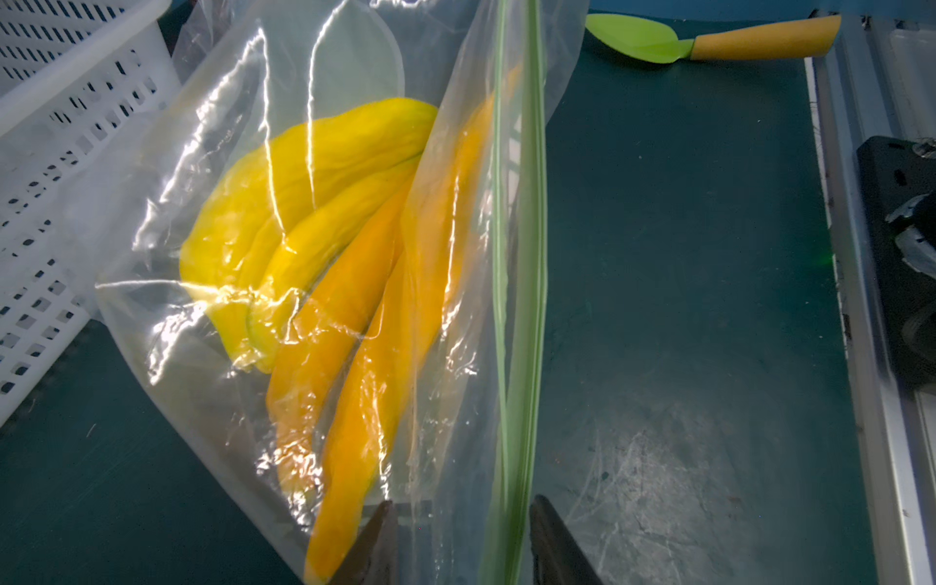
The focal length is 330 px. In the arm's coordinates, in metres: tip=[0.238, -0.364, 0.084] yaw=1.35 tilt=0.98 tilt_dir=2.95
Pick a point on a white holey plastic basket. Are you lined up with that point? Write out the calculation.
White holey plastic basket: at (86, 66)
Going straight down, the gripper lands at: (469, 496)
Gap right in the image ≈ -0.180 m
Gap up in the image ≈ 0.169 m
Image right, in the arm's axes = (cos(yaw), sin(yaw)) = (cos(1.35), sin(1.35)) = (0.219, 0.976)
Image up, in the arm's axes = (-sin(yaw), cos(yaw)) = (-0.976, 0.219)
Move = gap right · image right + gap up · image up = -0.180 · (0.219, 0.976) + 0.169 · (-0.976, 0.219) = (-0.204, -0.139) m
Target = tip + move = (0.238, -0.364) + (-0.204, -0.139) = (0.034, -0.503) m
Distance to move = √((-0.204)² + (-0.139)²) = 0.247 m
Lined up (within 0.02 m)? 0.247 ≥ 0.02, so no
